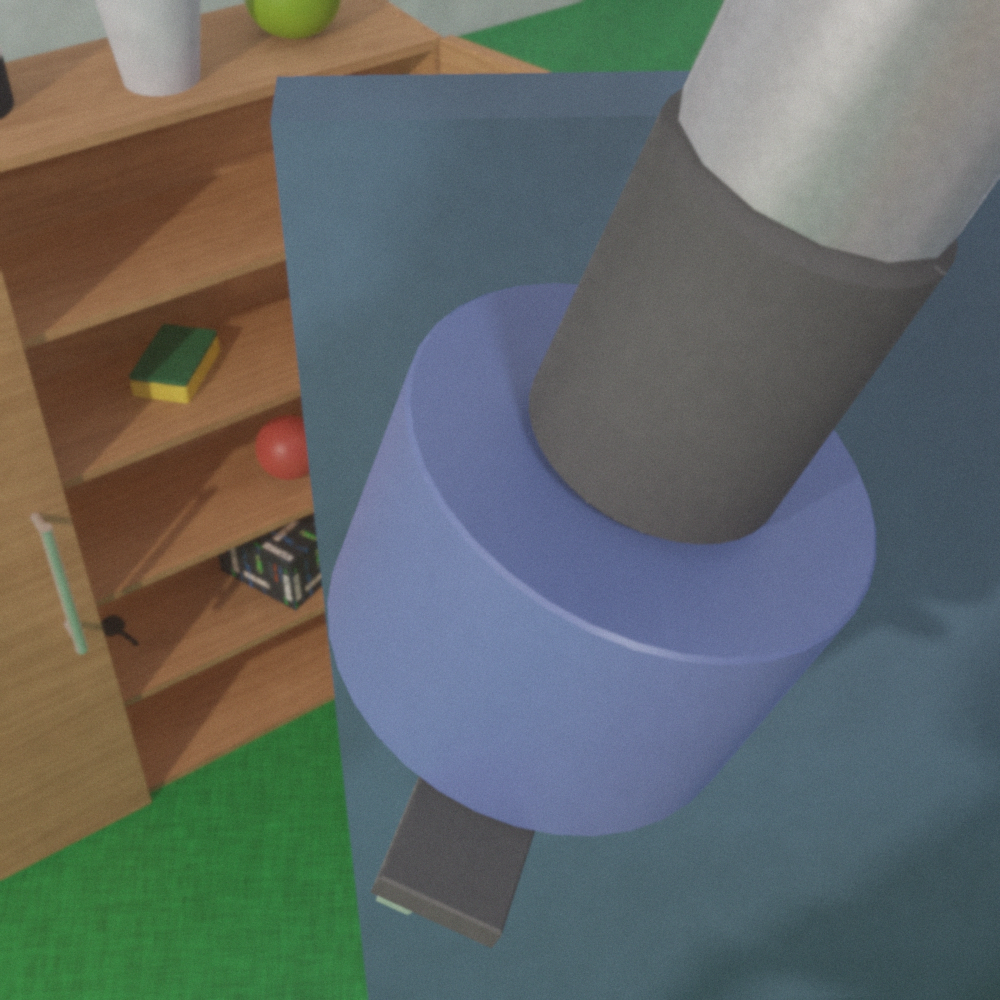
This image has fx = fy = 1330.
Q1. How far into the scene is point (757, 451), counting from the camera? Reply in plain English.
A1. About 18.5 centimetres.

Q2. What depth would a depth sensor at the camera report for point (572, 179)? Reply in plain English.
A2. Its depth is about 27.7 centimetres.

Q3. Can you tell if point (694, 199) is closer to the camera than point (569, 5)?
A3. yes

